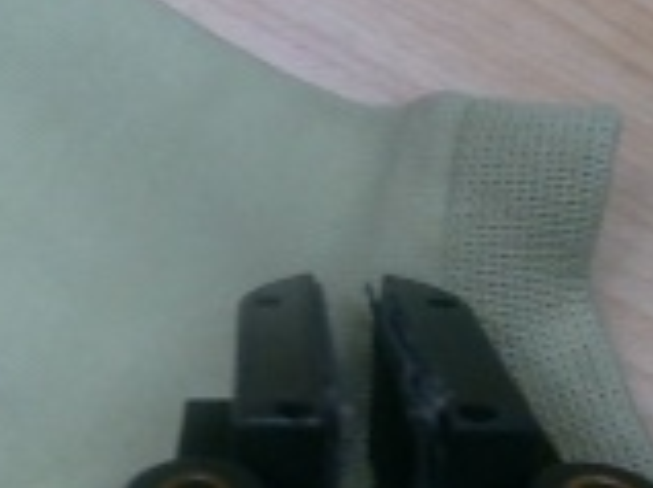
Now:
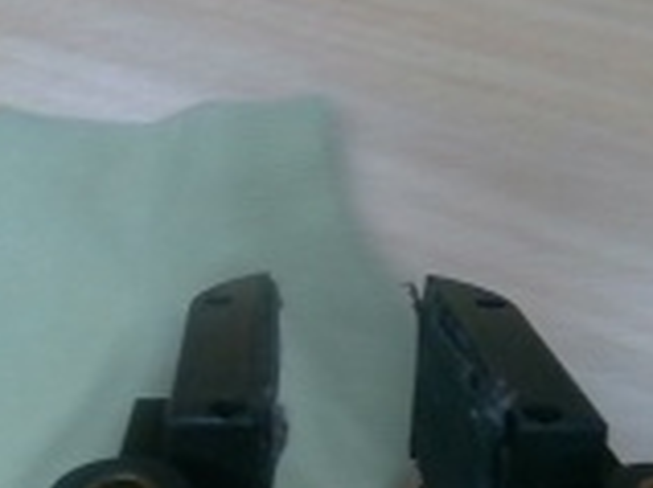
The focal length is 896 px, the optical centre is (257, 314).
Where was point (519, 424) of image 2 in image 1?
on the gripper
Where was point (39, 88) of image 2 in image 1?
out of view
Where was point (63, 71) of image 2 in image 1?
out of view
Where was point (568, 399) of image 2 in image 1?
on the gripper
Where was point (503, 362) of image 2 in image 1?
on the gripper
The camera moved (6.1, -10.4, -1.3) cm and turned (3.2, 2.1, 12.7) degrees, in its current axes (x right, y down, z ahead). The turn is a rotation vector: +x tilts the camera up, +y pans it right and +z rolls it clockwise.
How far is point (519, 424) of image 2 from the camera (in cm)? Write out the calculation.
Same point in image 1: it moves with the camera, so can't triangulate
Depth ≈ 7.3 cm
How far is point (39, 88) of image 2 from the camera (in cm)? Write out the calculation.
Same point in image 1: out of view, so can't triangulate
Depth ≈ 18.0 cm
